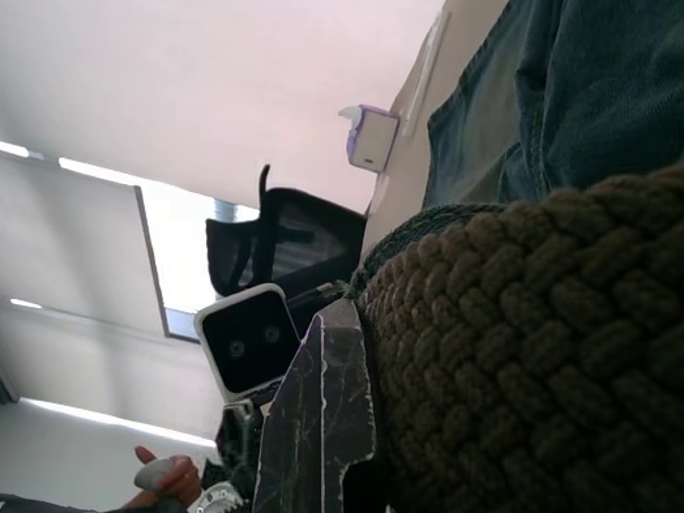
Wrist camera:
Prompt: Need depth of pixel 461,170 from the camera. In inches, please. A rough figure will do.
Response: The camera is 16 inches from pixel 461,170.

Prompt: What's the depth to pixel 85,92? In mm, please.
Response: Close to 1373 millimeters.

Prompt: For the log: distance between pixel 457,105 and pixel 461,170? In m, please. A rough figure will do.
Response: Roughly 0.10 meters in a straight line.

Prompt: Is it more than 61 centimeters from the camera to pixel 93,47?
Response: Yes

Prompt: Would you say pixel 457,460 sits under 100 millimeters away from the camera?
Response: Yes

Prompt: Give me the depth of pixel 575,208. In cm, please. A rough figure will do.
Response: It's about 6 centimeters away.

